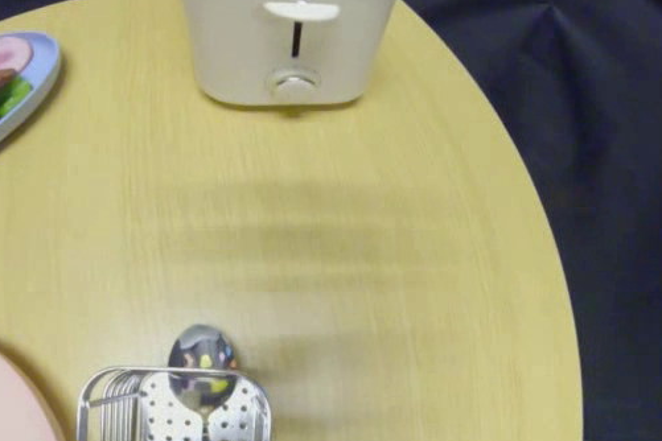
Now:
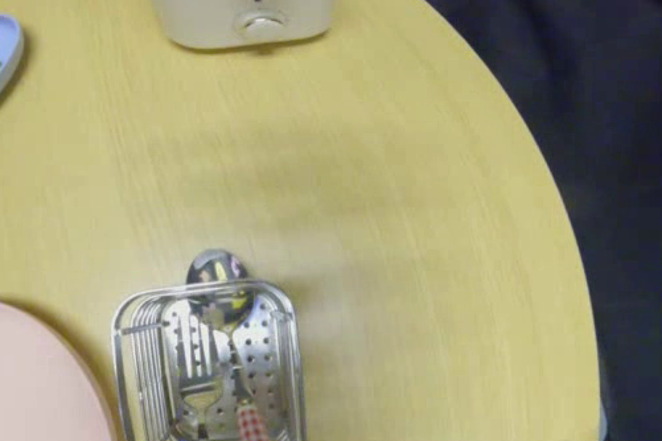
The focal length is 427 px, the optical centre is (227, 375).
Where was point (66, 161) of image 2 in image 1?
[74, 204]
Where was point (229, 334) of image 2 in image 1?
[204, 416]
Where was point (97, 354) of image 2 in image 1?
[67, 412]
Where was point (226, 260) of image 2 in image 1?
[213, 344]
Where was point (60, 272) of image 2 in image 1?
[46, 318]
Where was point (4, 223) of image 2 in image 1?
[2, 258]
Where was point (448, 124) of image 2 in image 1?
[464, 209]
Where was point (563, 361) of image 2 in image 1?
out of view
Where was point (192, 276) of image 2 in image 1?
[175, 354]
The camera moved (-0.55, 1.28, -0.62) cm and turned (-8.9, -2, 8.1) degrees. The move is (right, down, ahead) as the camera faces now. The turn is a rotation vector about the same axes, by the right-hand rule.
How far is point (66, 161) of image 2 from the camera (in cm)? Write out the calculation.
Match in image 1: (74, 204)
Lens distortion: too large to triangulate
Estimated depth ≈ 24.4 cm
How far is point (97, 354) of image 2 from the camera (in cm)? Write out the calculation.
Match in image 1: (67, 412)
Lens distortion: too large to triangulate
Estimated depth ≈ 26.8 cm
